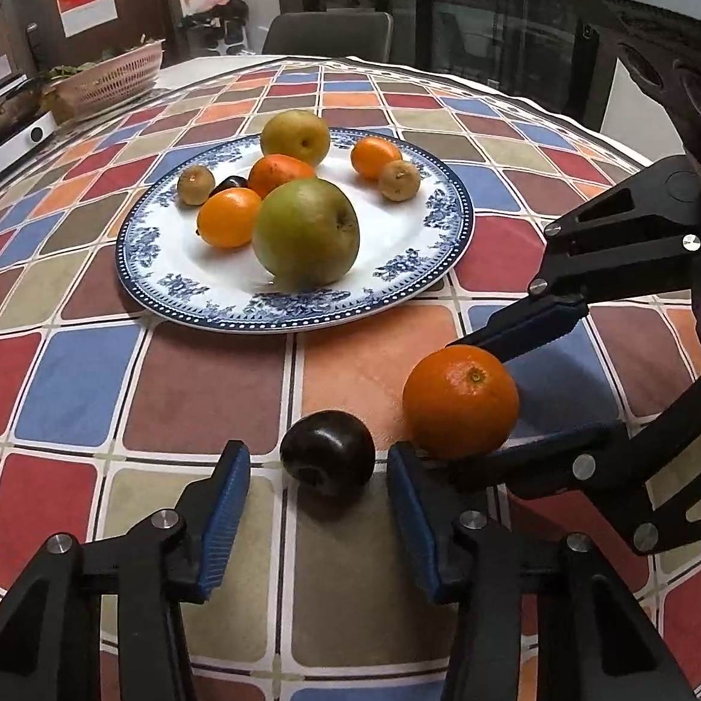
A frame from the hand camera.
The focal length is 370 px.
Reading the photo as a north-up map, which of the dark plum or the yellow-green pear-like fruit at x=295, y=137 would you reach first when walking in from its southern edge? The dark plum
Would the yellow-green pear-like fruit at x=295, y=137 need a longer hook than the dark plum to pull it in to the camera? Yes
If the photo were read like a map with north at the top, which of the yellow-green pear-like fruit at x=295, y=137 or the dark plum would be further north? The yellow-green pear-like fruit
